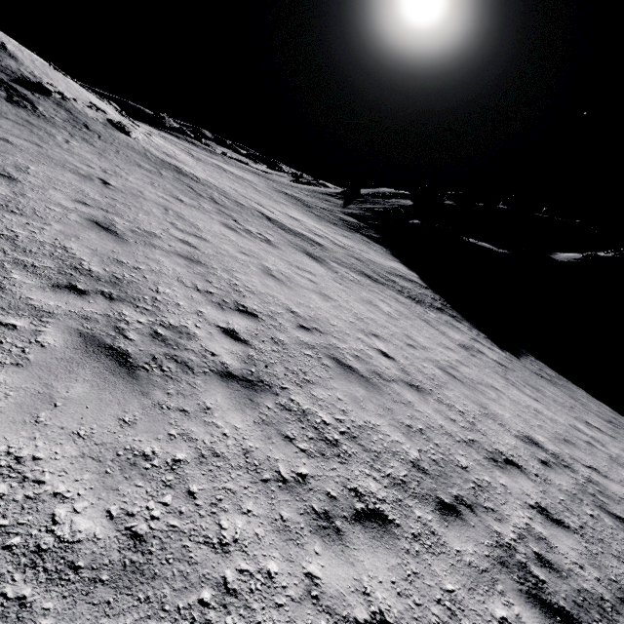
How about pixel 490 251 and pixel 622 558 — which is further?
pixel 490 251

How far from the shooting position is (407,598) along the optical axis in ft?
9.19

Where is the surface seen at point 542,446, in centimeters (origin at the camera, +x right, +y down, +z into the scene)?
(549, 319, 743)

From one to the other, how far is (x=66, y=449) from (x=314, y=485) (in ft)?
7.65

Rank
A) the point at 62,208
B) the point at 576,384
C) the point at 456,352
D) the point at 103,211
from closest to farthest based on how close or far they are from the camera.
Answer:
the point at 62,208
the point at 103,211
the point at 456,352
the point at 576,384

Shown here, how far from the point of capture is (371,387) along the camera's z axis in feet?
19.7

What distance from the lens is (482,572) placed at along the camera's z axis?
3.43m

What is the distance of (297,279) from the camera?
10125mm

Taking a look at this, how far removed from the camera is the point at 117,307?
177 inches

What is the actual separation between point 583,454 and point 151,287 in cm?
1110

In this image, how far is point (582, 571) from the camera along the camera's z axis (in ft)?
13.8

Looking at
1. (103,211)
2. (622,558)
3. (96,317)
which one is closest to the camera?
(96,317)

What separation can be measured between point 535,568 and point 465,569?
128 cm

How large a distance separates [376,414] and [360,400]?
14.2 inches

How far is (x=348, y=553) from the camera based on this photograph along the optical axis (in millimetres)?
2910

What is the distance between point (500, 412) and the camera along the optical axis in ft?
26.5

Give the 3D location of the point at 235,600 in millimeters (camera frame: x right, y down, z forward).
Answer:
(-543, 2043, 2213)

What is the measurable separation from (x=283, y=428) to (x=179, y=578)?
189 centimetres

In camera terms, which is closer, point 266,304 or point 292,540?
point 292,540

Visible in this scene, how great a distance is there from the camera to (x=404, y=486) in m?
4.05

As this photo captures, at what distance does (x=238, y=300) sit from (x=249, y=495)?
13.9 feet

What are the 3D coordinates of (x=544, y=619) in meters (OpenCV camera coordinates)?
(2.44, 3.23, 3.28)

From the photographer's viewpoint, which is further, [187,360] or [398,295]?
[398,295]
